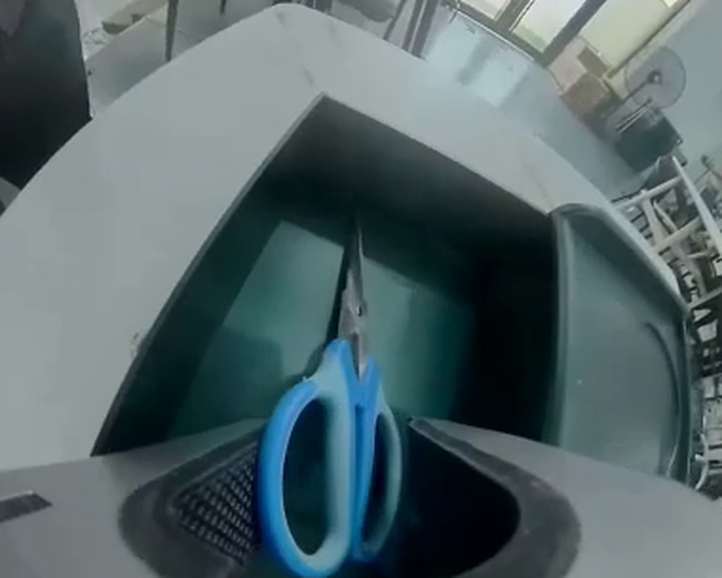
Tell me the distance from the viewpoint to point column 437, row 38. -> about 6.8 feet
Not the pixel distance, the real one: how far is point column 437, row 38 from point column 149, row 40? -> about 7.7 feet
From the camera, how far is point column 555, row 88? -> about 8.8 feet
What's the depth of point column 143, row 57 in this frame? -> about 3.5 feet
